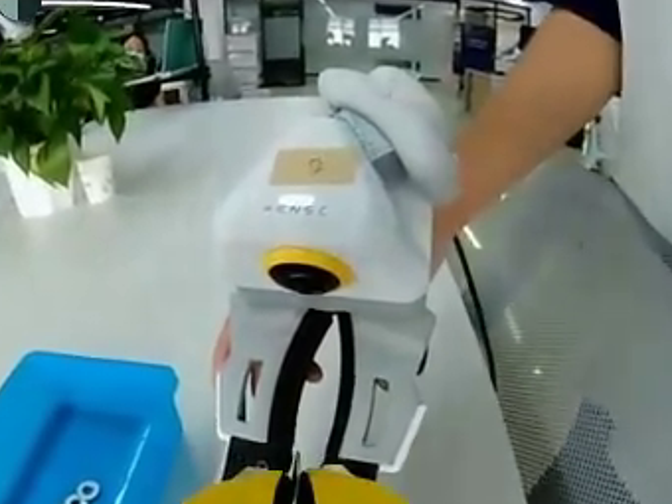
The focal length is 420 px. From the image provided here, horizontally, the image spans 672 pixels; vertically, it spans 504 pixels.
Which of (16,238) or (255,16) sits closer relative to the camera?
(16,238)

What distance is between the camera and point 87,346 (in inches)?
12.28

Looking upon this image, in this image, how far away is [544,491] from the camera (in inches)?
8.61

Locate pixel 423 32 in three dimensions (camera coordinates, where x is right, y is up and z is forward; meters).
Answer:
(1.280, 3.044, 5.158)

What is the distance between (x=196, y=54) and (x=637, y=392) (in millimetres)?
1902

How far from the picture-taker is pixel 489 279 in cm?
40.1

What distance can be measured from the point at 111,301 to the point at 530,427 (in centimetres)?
39.5

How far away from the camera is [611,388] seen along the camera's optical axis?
0.760ft

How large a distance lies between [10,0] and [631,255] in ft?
5.78

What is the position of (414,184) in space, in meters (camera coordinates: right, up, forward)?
(0.026, 0.023, 0.137)

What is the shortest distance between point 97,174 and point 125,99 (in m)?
0.13

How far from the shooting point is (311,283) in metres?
0.13

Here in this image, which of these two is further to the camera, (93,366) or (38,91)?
(38,91)

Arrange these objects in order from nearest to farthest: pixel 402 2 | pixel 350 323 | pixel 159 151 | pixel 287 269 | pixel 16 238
pixel 287 269, pixel 350 323, pixel 16 238, pixel 159 151, pixel 402 2

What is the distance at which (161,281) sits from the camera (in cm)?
40.8

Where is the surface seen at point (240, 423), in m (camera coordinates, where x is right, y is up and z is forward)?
(-0.038, -0.070, 0.157)

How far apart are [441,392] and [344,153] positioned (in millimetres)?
223

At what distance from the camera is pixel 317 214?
115mm

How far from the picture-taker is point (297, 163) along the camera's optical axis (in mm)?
123

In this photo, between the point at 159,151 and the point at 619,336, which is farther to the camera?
the point at 159,151

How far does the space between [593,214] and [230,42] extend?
6074mm

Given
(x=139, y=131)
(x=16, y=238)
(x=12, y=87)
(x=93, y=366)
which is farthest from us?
(x=139, y=131)

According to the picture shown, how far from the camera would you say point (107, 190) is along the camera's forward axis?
2.047 ft
